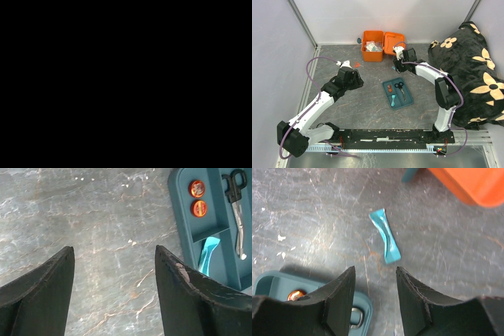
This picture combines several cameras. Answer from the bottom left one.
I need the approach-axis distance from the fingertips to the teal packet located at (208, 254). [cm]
11.1 cm
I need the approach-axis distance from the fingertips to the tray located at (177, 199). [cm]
14.7 cm
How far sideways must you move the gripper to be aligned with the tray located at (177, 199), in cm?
Right: 8.4 cm
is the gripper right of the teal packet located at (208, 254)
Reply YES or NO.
NO
